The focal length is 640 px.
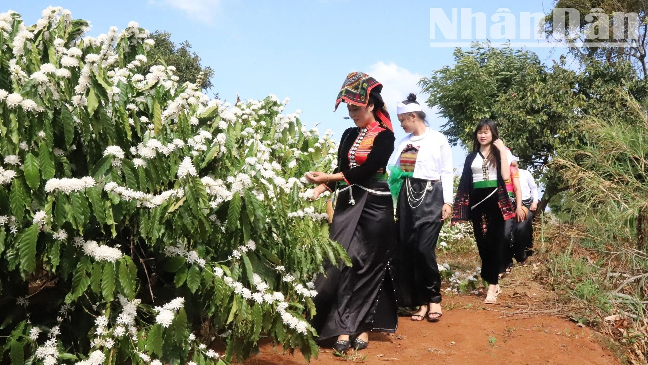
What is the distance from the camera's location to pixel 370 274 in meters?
5.15

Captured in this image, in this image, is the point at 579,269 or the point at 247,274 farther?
the point at 579,269

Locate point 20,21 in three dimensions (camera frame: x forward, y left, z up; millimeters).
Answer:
(3959, 1884, 997)

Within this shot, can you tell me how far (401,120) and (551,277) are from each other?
3.10 m

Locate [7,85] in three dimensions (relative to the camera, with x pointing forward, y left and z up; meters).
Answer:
(3.40, 1.68, 0.52)

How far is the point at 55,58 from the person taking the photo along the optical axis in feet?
11.8

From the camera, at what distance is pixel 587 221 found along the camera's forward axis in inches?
311

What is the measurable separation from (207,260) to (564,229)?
6.09m

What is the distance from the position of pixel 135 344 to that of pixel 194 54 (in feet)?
67.6

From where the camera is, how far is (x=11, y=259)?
316 cm

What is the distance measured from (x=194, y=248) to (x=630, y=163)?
729 cm

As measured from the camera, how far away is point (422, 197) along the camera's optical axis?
20.1 feet

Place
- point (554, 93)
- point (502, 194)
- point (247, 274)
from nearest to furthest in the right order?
point (247, 274)
point (502, 194)
point (554, 93)

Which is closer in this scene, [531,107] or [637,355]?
[637,355]

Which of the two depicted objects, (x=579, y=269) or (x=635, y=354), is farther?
(x=579, y=269)

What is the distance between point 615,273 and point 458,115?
16.9 m

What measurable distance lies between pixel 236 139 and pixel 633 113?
780cm

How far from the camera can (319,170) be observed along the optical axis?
643 cm

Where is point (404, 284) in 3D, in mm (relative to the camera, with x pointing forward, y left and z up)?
(6254, -792, -993)

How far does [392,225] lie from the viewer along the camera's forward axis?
5270 mm

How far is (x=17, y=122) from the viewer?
3045mm

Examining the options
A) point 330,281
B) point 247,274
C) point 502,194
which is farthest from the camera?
point 502,194

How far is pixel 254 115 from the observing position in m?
6.91
